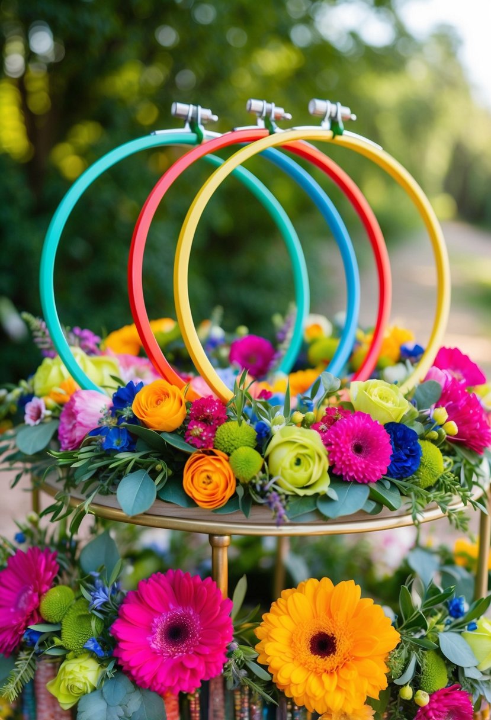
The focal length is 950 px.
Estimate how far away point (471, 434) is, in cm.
70.7
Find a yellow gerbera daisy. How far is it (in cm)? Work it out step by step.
Location: (326, 646)
Opposite edges: (276, 600), (378, 693)
Size in pixels = √((378 - 276)² + (693 - 600)²) = 138 px
Actual size ≈ 9.5 cm
Distance from the camera = focal length · actual size / size in pixels = 950 · 9.5 / 138 = 65.4 cm
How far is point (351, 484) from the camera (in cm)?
65.5
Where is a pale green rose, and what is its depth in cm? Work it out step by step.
Location: (87, 364)
Opposite edges: (32, 378), (119, 367)
Size in pixels = √((119 - 32)² + (378 - 367)²) = 88 px
Actual size ≈ 7.2 cm
Distance from the camera = focal length · actual size / size in pixels = 950 · 7.2 / 88 = 77.7 cm
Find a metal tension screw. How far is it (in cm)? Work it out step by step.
Location: (330, 112)
Opposite edges: (309, 106), (356, 117)
Size in pixels = √((356 - 309)² + (117 - 106)²) = 48 px
Actual size ≈ 3.8 cm
Distance from the camera = focal length · actual size / size in pixels = 950 · 3.8 / 48 = 75.2 cm
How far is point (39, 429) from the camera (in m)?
0.742
